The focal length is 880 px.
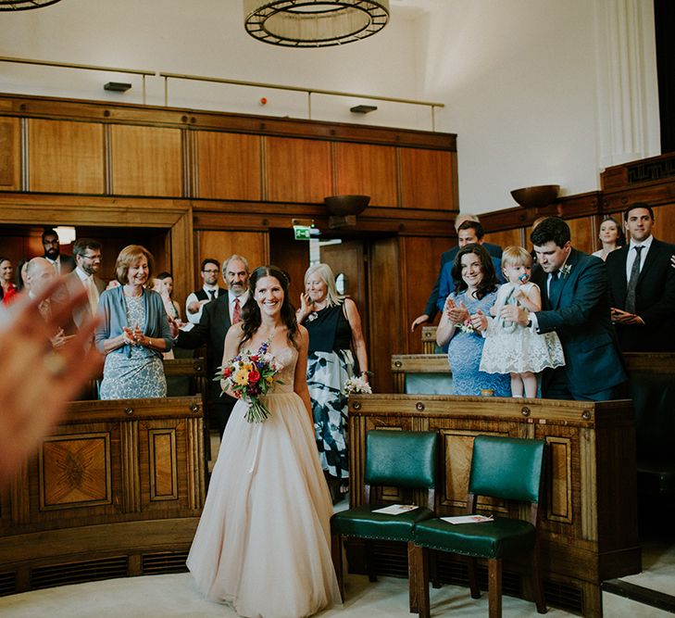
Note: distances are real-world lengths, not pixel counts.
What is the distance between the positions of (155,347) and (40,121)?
5.50 m

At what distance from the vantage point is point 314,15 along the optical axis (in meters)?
7.96

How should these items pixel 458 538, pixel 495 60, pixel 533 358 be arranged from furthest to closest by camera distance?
pixel 495 60, pixel 533 358, pixel 458 538

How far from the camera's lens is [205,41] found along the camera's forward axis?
37.5ft

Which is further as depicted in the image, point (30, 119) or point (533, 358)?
point (30, 119)

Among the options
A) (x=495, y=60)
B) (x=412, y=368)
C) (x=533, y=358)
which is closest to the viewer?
(x=533, y=358)

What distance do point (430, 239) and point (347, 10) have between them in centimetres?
467

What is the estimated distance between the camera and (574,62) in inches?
411

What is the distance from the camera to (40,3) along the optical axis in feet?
22.5

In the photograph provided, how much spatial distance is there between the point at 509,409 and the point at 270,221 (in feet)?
22.3

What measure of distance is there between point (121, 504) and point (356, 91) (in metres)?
8.54

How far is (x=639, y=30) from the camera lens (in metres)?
9.87

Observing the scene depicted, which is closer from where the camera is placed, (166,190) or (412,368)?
(412,368)

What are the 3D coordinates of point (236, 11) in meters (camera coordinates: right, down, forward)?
(-1.33, -3.91, 11.62)

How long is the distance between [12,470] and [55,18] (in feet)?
33.4

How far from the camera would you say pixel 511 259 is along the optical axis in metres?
5.16

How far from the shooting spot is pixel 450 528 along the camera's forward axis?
4.20 m

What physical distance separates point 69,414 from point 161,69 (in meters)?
7.01

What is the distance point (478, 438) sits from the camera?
462cm

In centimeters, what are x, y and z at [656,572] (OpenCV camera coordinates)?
(160, 132, 445)

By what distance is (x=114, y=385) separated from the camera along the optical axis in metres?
5.35

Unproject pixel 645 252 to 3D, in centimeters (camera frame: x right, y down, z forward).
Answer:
(219, -40, 627)

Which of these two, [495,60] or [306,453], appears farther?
[495,60]
